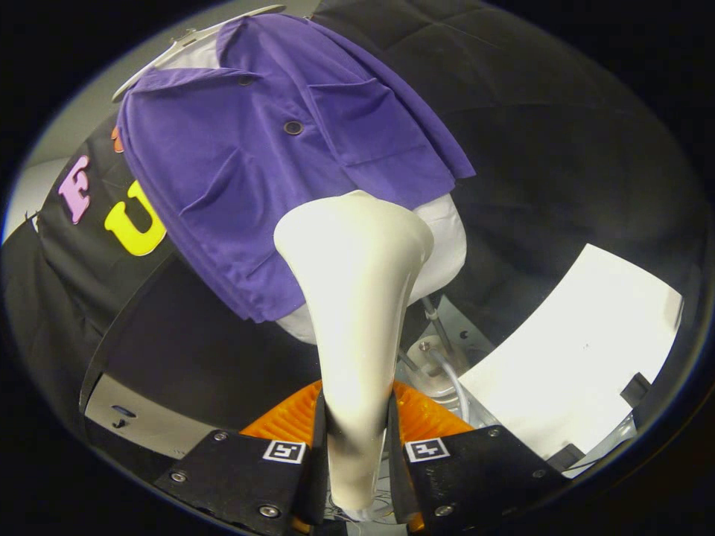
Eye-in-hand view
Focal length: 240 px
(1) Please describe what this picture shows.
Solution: A gripper with orange fingers holds a smooth cream-coloured device in front of a purple buttoned jacket displayed over a white form, with dark fabric and colourful letters in the background.
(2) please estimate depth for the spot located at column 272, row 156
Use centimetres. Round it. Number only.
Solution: 24
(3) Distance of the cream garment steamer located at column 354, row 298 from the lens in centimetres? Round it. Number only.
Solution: 11
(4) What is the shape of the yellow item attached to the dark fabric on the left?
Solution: The letter U
